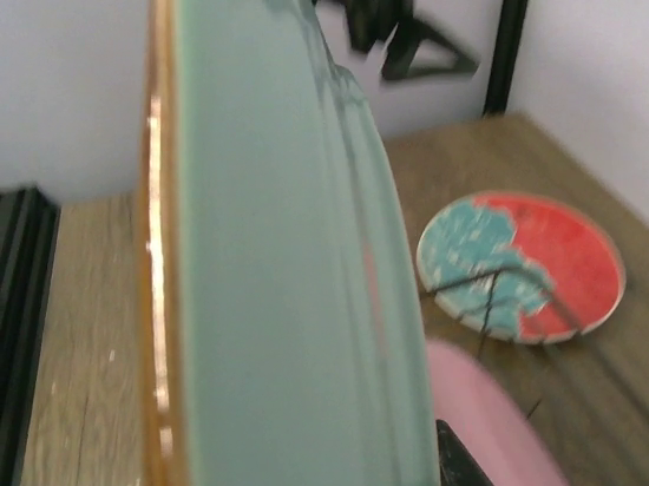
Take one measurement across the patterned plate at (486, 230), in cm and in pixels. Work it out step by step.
Physical size ≈ 21.7 cm
Edge pixels: (444, 207), (602, 322)
Size in the image = √((602 − 444)² + (322 − 207)²) = 195 px
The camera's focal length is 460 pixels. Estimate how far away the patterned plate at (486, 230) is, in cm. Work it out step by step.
Depth = focal length × physical size / size in the image = 460 × 21.7 / 195 = 51.2 cm
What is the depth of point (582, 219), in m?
0.53
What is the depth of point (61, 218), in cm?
59.3
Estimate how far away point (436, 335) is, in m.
0.46
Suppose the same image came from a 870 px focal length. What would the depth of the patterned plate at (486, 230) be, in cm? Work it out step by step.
Depth = focal length × physical size / size in the image = 870 × 21.7 / 195 = 96.8 cm
